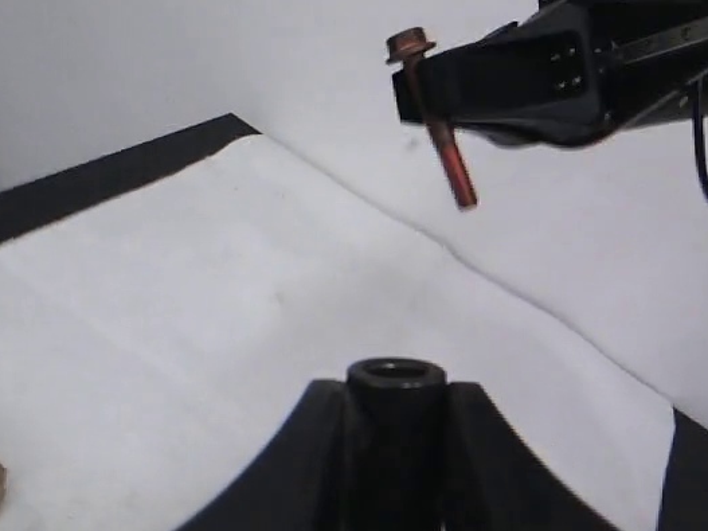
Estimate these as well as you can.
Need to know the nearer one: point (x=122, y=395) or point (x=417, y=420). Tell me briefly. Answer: Looks like point (x=417, y=420).
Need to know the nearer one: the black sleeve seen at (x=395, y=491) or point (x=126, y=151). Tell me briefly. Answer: Looks like the black sleeve seen at (x=395, y=491).
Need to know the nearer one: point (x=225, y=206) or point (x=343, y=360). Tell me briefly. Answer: Looks like point (x=343, y=360).
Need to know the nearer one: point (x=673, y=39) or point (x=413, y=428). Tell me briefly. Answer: Looks like point (x=413, y=428).
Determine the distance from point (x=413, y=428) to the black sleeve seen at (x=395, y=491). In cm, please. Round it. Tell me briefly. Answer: I'd say 1 cm.
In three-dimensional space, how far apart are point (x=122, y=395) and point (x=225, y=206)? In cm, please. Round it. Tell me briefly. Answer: Around 25 cm, point to point.
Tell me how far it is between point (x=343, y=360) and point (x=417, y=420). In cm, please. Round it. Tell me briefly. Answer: They're about 49 cm apart.
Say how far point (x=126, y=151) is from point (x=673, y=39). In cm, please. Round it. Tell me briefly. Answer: Around 57 cm.
